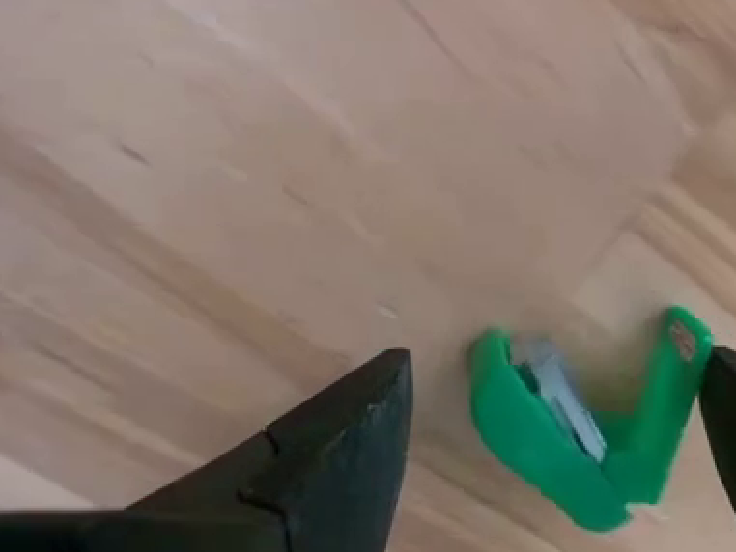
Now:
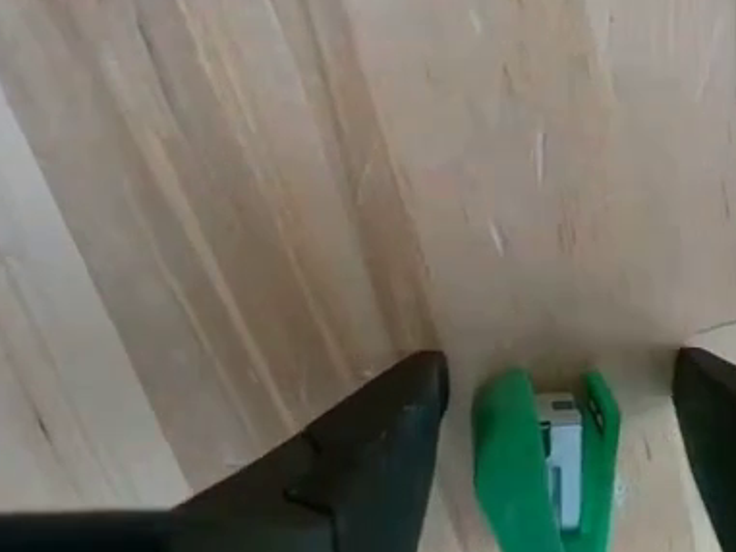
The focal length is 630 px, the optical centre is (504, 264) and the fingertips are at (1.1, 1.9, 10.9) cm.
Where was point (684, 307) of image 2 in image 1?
[560, 265]
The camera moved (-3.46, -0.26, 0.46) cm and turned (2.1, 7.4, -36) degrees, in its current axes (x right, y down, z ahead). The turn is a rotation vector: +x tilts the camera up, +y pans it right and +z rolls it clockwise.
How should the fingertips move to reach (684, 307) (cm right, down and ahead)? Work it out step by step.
In image 1: (560, 265)
Lens distortion: small
Without the rotation = (560, 265) rotated by (-2.1, -7.4, 36) degrees = (465, 295)
Parallax in x = 465 - 684 = -219 px
Pixels from centre = 465 - 504 = -39 px
Depth = (focal length * move right - pixels from centre * move ahead) / parallax = (630 * (-3.46) - (-39) * 0.46) / (-219) = (-2179.8 - (-17.94)) / (-219) = -2161.86 / (-219) = 9.9 cm
Right of the camera = (x - centre x) * depth / focal length = (684 - 504) * 9.9 / 630 = 2.8 cm
Down from the camera = (y - centre y) * depth / focal length = (307 - 264) * 9.9 / 630 = 0.7 cm
Offset = (right, down, depth) - fingertips = (2.8, 0.7, 9.9) - (1.1, 1.9, 10.9) = (1.7, -1.2, -1.0) cm
Between the fingers? maybe
